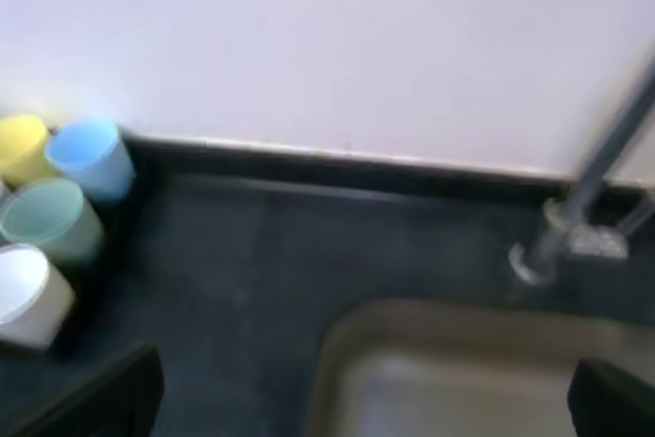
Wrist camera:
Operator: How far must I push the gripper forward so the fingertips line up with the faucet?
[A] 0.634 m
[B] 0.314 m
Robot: [B] 0.314 m
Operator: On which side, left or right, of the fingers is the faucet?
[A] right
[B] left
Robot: [A] right
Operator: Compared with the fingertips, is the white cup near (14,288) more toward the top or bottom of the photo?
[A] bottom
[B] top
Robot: [B] top
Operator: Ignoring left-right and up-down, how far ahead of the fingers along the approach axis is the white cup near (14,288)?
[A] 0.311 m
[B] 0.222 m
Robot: [B] 0.222 m
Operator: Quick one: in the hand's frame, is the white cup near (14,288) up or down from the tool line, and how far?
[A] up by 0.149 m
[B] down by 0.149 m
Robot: [B] down by 0.149 m
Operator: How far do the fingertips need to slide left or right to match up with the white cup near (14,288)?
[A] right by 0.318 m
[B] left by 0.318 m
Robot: [B] left by 0.318 m
